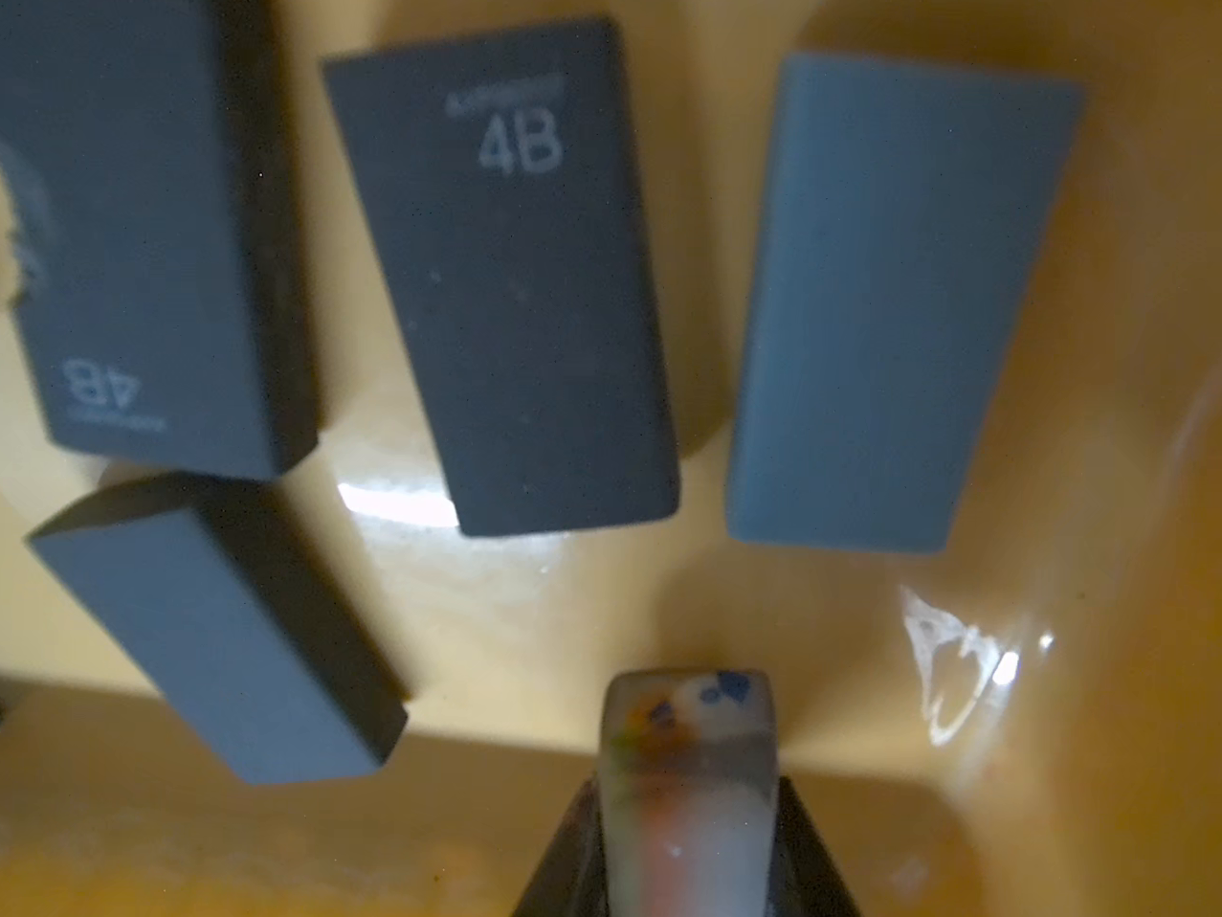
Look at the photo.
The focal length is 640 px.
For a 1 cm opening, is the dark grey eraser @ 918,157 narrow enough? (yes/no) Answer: No.
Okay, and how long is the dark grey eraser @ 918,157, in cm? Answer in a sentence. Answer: Lengthwise, the dark grey eraser @ 918,157 comes in at around 4.3 cm.
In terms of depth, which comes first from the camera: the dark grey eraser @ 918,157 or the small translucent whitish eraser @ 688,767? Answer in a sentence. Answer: Weighing the dark grey eraser @ 918,157 against the small translucent whitish eraser @ 688,767 for camera distance, the nearer is the dark grey eraser.
